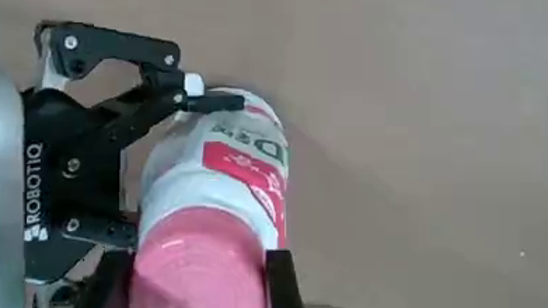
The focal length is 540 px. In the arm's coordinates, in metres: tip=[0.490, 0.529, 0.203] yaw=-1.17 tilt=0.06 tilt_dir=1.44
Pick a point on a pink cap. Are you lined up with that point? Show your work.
Pink cap: pixel (198, 287)
Where the gripper would land: (200, 272)
Error right in the image ~ 0.000 m
Error up in the image ~ 0.000 m
Image right, in the arm's axes = (cos(yaw), sin(yaw)) = (cos(-1.17), sin(-1.17)) = (0.390, -0.921)
Image up, in the arm's axes = (-sin(yaw), cos(yaw)) = (0.921, 0.390)
Move = error right * image right + error up * image up = 0.000 * (0.390, -0.921) + 0.000 * (0.921, 0.390) = (0.000, 0.000) m
Target = tip + move = (0.490, 0.529) + (0.000, 0.000) = (0.490, 0.529) m
Length of the move = sqrt(0.000**2 + 0.000**2) = 0.000 m
Lined up (within 0.02 m)? 0.000 < 0.02, so yes
